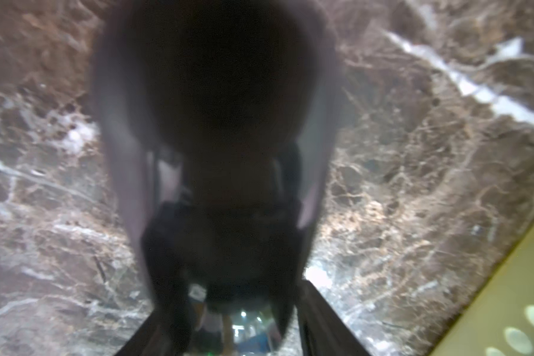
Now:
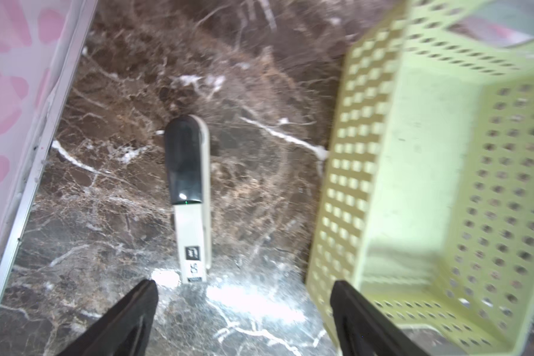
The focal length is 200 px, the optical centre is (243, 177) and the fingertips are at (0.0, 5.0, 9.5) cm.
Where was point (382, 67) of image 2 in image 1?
out of view
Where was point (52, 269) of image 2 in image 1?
out of view
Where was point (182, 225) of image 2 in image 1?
out of view
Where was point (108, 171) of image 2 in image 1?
[38, 171]
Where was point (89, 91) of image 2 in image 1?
out of view
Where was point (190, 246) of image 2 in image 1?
out of view
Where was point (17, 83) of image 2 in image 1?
out of view
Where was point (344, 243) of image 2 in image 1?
out of view
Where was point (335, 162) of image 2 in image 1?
out of view
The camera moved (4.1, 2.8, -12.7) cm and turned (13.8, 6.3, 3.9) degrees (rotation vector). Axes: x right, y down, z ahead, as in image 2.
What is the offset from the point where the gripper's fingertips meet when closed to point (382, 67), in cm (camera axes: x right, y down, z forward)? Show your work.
In image 1: out of view, so can't triangulate
Estimated depth ≈ 16.0 cm
Right of the camera ≈ 11.2 cm
Down from the camera ≈ -8.3 cm
From the fingertips = (right, down, depth) − fingertips = (11.2, -8.3, 16.0) − (0.0, 5.0, 9.5) = (11.2, -13.3, 6.5) cm
Between the fingers? no
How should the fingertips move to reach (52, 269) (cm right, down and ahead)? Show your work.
In image 1: out of view, so can't triangulate
Estimated depth ≈ 20.1 cm
Right of the camera ≈ -19.3 cm
Down from the camera ≈ 8.7 cm
From the fingertips = (right, down, depth) − fingertips = (-19.3, 8.7, 20.1) − (0.0, 5.0, 9.5) = (-19.3, 3.7, 10.6) cm
Between the fingers? no
